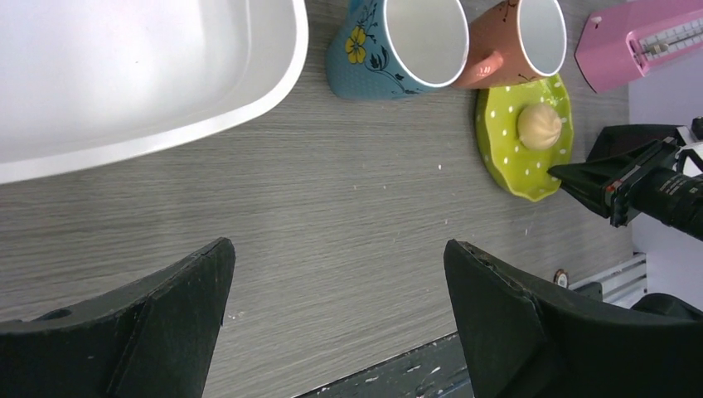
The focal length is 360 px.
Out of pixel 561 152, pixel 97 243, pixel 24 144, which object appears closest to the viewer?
pixel 24 144

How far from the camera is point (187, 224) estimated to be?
25.7 cm

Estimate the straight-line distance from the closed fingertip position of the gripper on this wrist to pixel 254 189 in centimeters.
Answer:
15.5

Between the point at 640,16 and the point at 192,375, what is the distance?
2.264 feet

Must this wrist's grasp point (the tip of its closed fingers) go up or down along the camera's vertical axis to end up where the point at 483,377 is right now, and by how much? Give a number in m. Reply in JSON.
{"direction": "down", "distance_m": 0.036}

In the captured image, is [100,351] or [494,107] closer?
[100,351]

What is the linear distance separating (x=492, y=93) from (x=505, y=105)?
0.033 m

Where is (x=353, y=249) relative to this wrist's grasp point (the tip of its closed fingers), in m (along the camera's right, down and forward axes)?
(0.005, 0.028, 0.185)

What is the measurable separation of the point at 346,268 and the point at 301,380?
103 millimetres

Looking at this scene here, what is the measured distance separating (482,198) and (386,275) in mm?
166

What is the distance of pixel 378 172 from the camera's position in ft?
1.147

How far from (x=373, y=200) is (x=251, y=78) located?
0.161m

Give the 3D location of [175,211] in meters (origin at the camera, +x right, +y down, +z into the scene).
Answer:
(-0.125, 0.009, 0.252)

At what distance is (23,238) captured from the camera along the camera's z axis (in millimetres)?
208

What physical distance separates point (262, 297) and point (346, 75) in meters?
0.189

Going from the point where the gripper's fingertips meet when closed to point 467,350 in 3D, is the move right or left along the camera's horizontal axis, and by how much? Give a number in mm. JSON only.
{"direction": "right", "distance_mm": 43}

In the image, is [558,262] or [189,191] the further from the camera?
[558,262]

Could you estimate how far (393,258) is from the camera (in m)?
0.361

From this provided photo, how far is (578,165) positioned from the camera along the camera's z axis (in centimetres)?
47.4

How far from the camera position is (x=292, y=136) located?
300mm

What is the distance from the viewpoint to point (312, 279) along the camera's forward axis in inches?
12.28

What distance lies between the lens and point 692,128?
435 mm

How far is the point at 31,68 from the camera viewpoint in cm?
20.8

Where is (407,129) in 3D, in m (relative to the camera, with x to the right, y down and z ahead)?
(0.058, -0.072, 0.369)

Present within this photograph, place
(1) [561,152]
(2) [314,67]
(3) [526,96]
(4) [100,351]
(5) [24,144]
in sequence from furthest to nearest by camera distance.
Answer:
(1) [561,152] → (3) [526,96] → (2) [314,67] → (5) [24,144] → (4) [100,351]

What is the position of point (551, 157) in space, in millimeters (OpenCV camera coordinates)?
(281, -60, 500)
